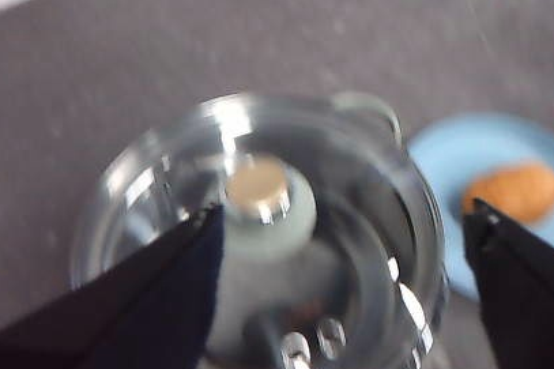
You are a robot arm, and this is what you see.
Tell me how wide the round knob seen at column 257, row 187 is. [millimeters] 37 mm
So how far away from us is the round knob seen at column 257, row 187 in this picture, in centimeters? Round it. 37 cm
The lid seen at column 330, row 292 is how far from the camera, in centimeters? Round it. 42 cm
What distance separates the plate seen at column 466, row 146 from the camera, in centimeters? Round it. 63 cm
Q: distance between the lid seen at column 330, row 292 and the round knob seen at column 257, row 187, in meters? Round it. 0.10 m
